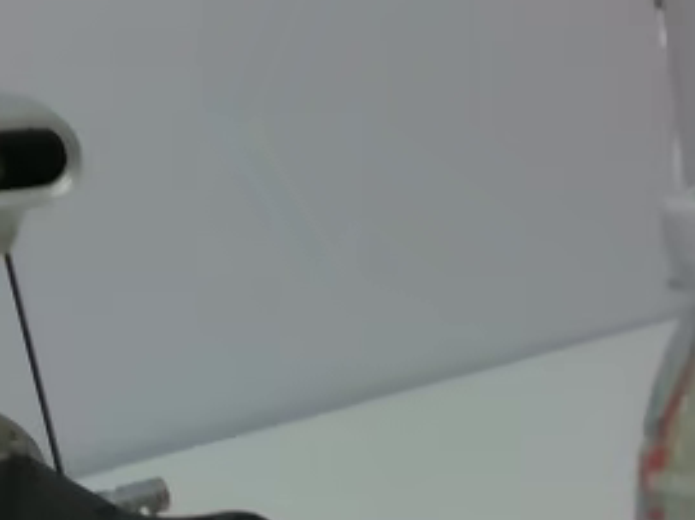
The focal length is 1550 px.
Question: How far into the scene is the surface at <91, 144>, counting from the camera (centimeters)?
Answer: About 85.6 centimeters.

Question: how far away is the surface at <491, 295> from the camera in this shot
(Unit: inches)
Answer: About 36.9 inches.

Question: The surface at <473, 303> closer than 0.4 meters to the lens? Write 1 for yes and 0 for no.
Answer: 0

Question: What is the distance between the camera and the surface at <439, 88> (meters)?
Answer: About 0.911 meters.

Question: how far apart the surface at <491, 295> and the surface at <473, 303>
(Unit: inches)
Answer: About 0.5 inches.

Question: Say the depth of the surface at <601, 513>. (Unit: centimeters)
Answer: About 67.0 centimeters.

